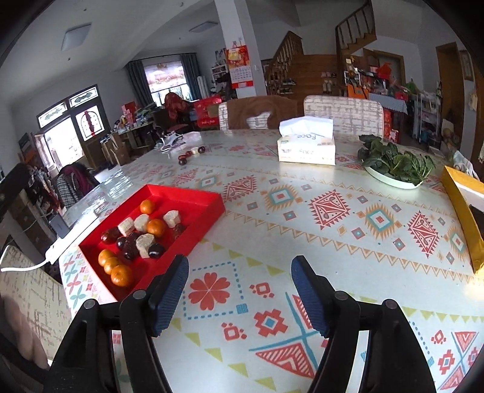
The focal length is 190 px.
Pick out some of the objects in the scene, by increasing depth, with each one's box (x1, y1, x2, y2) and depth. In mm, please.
- small orange fruit: [110, 265, 133, 287], 209 mm
- small orange fruit: [103, 257, 121, 275], 228 mm
- small orange fruit: [98, 249, 116, 267], 246 mm
- white cut food piece: [136, 234, 155, 258], 264 mm
- small orange fruit: [146, 219, 166, 238], 288 mm
- white cut food piece: [134, 214, 150, 234], 297 mm
- white cut food piece: [163, 210, 181, 228], 311 mm
- white cut food piece: [118, 217, 135, 237], 313 mm
- red tray: [79, 184, 225, 300], 341 mm
- small orange fruit: [139, 200, 155, 215], 355 mm
- white tissue box: [277, 134, 335, 166], 382 mm
- patterned upholstered chair: [304, 95, 384, 138], 667 mm
- brown cloth: [227, 96, 298, 129], 828 mm
- patterned upholstered chair: [218, 102, 270, 131], 918 mm
- red wall calendar: [227, 45, 253, 88], 2023 mm

